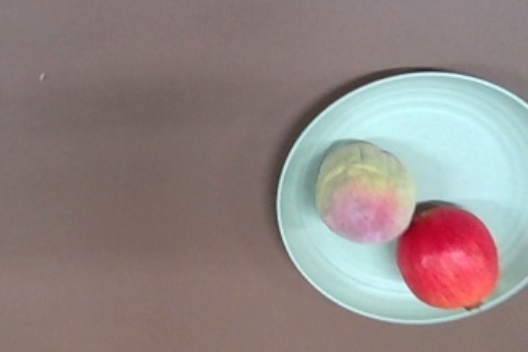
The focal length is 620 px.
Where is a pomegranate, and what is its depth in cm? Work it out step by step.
Pixel: (447, 256)
Opposite edges: (448, 205), (448, 308)
Apparent size = 308 - 205 = 103 px
Actual size ~ 8.0 cm
Depth = focal length * actual size / apparent size = 620 * 8.0 / 103 = 48.2 cm
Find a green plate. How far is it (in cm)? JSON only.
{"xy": [485, 151], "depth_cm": 48.4}
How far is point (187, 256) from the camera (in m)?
0.571
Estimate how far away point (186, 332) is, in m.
0.606
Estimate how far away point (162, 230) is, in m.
0.564
